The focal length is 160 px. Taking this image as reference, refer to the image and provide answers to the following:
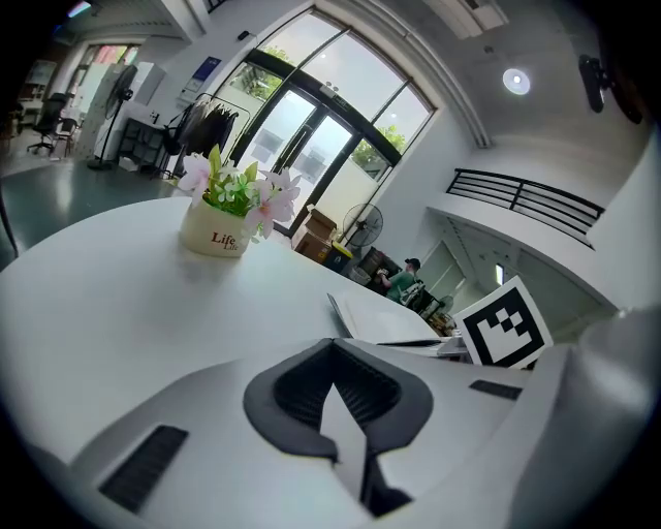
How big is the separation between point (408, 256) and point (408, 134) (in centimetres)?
279.0

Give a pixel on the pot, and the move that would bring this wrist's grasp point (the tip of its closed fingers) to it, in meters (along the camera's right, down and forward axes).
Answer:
(223, 206), offset (-0.174, -0.143, 0.096)

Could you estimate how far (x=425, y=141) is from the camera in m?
2.396

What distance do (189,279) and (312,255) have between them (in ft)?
7.262

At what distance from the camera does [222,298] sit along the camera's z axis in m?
0.178

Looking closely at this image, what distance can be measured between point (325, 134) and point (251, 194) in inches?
119.21

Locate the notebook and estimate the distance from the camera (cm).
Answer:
(377, 320), 42.7 cm

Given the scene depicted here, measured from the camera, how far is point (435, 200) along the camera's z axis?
9.794 ft

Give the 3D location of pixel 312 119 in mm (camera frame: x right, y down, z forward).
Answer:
(-311, -2465, 2087)

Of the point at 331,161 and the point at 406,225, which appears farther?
the point at 406,225

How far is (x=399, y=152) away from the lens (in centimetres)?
264.6

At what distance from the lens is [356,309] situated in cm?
41.2

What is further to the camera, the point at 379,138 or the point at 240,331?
the point at 379,138

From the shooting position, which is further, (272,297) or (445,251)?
(445,251)

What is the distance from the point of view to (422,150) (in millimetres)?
2483

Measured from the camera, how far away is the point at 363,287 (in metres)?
0.619

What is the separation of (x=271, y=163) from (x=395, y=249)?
9.972 feet

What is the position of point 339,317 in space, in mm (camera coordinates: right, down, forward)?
(18, 113, 318)

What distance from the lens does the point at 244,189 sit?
0.566ft
